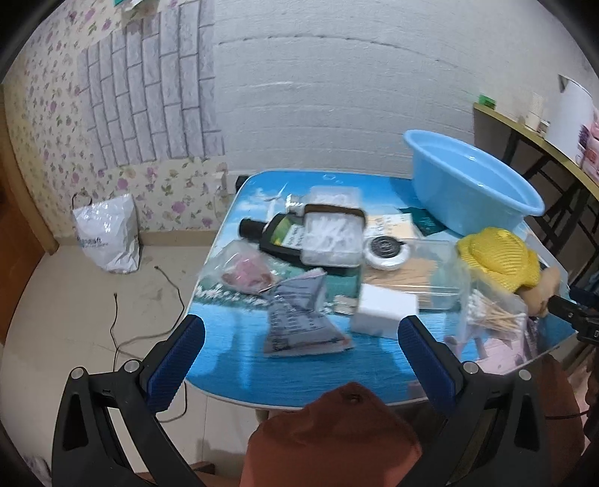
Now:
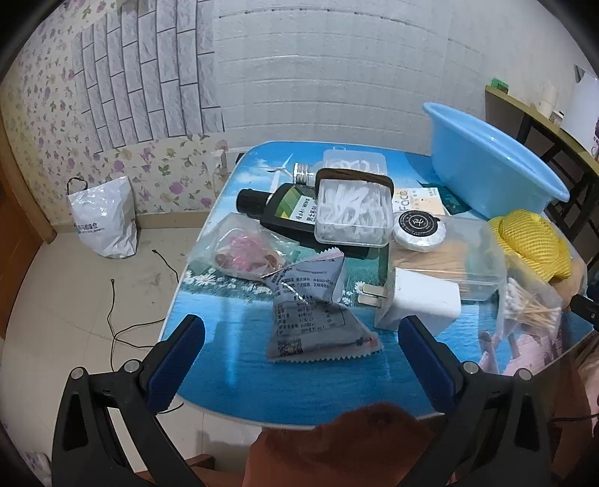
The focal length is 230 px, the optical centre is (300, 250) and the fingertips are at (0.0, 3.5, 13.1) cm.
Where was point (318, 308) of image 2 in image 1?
[302, 315]
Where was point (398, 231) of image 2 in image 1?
[367, 254]
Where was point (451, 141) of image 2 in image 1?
[427, 168]
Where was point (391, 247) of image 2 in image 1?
[363, 267]
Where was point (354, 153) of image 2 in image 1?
[336, 188]
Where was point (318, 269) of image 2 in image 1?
[302, 285]
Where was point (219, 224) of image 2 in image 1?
[224, 249]
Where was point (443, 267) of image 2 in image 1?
[408, 282]
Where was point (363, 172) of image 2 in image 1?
[340, 207]
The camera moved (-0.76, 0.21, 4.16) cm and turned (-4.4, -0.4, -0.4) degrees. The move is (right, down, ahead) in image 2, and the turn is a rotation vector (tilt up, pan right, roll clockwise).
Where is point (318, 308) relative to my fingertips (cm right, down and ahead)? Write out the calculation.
Same point in image 1: (302, 315)
Lens distortion: small
Corrected for the turn = (302, 315) rotated by (4.4, 0.4, 0.4) degrees = (303, 296)
Parallax in x = 303 - 318 = -15 px
Pixels from centre = 303 - 300 = 3 px
Depth = (focal length * move right - pixels from centre * move ahead) / parallax = (230 * (-0.76) - 3 * 4.16) / (-15) = (-174.8 - 12.48) / (-15) = -187.28 / (-15) = 12.5 cm
Right of the camera = (x - centre x) * depth / focal length = (318 - 300) * 12.5 / 230 = 1.0 cm
Down from the camera = (y - centre y) * depth / focal length = (308 - 250) * 12.5 / 230 = 3.2 cm
Offset = (right, down, depth) - fingertips = (1.0, 3.2, 12.5) - (0.0, 3.5, 13.1) = (1.0, -0.3, -0.6) cm
Between the fingers? yes
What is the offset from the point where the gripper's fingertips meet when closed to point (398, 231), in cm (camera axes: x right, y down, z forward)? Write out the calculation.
Same point in image 1: (367, 254)
Lens distortion: too large to triangulate
Estimated depth ≈ 14.3 cm
Right of the camera ≈ 6.5 cm
Down from the camera ≈ -1.2 cm
Offset = (right, down, depth) - fingertips = (6.5, -1.2, 14.3) - (0.0, 3.5, 13.1) = (6.5, -4.7, 1.2) cm
Between the fingers? no
